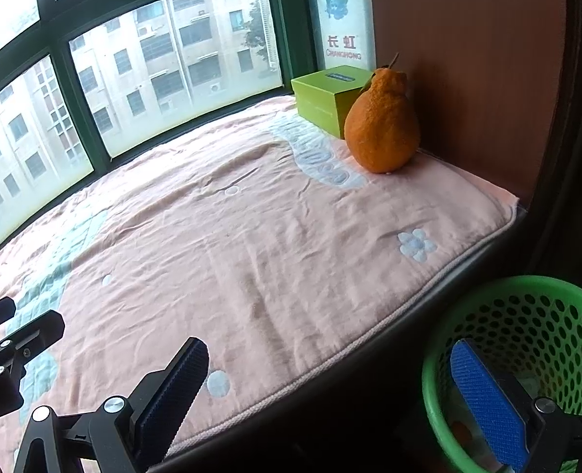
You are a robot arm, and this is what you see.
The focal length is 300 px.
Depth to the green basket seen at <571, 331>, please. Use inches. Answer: 9.8 in.
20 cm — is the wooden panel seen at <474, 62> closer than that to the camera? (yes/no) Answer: No.
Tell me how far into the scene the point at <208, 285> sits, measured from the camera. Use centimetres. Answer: It's about 31.6 cm away.
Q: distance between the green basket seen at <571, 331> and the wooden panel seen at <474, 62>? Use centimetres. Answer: The distance is about 36.9 cm.
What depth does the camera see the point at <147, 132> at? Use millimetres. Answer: About 748 mm from the camera.
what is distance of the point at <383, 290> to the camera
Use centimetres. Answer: The point at <383, 290> sits about 26.0 cm away.
